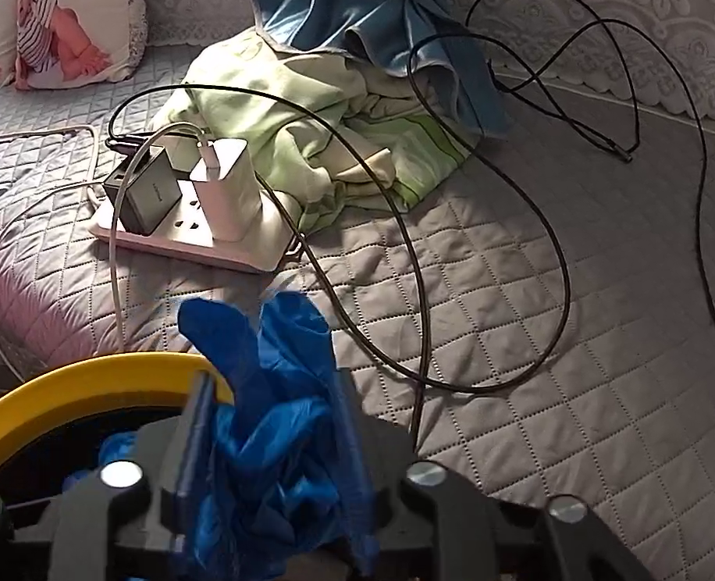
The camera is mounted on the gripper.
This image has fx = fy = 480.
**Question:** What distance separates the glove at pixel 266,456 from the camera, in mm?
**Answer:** 101 mm

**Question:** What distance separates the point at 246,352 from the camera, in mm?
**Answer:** 112 mm

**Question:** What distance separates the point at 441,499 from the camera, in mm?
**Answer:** 74 mm

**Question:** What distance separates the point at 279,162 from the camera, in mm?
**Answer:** 395 mm

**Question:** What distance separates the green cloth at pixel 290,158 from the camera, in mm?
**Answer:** 391 mm

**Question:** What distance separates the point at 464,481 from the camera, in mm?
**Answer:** 79 mm

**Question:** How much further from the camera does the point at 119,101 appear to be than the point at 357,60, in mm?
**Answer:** 212 mm

